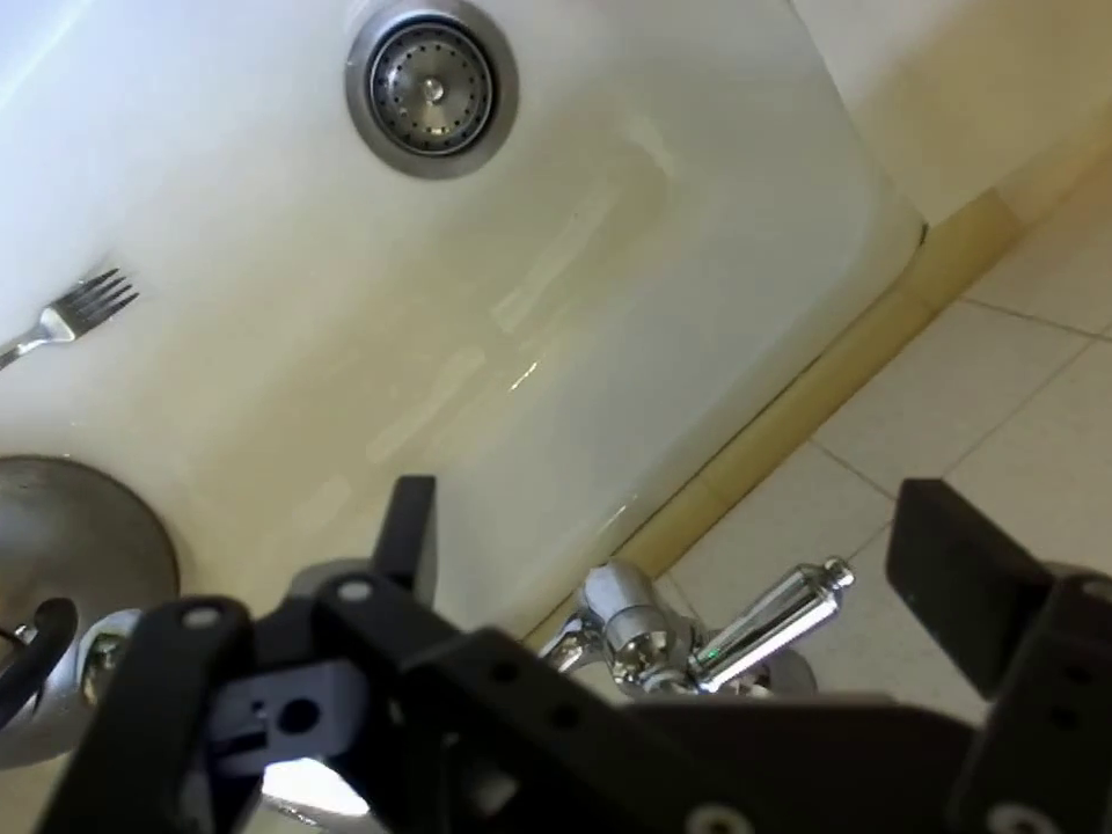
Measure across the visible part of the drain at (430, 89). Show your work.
Actual size ≈ 11.0 cm
Edge pixels: (346, 89), (514, 89)
Size in the image = 514 − 346 = 168 px
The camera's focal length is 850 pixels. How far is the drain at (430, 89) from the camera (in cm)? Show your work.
Depth = focal length × actual size / size in the image = 850 × 11.0 / 168 = 55.7 cm
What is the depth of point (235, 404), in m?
0.594
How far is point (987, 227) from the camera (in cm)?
45.4
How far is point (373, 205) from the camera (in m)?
0.570
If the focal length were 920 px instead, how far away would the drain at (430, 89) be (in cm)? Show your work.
Depth = focal length × actual size / size in the image = 920 × 11.0 / 168 = 60.2 cm
